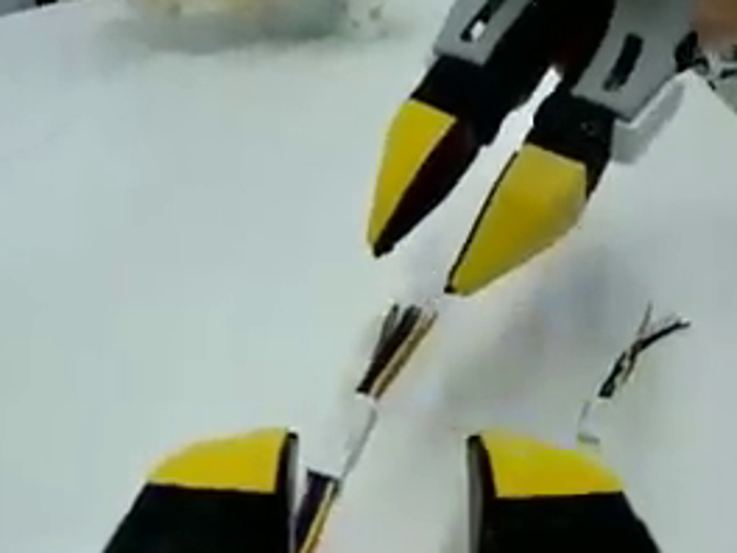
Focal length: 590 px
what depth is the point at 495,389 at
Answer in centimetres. 21 centimetres.
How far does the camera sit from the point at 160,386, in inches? 8 inches.
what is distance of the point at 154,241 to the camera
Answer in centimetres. 28 centimetres.
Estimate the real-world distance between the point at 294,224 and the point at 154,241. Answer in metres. 0.07 metres.
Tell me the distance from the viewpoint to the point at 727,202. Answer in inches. 14 inches.
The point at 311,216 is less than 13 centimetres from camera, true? No.
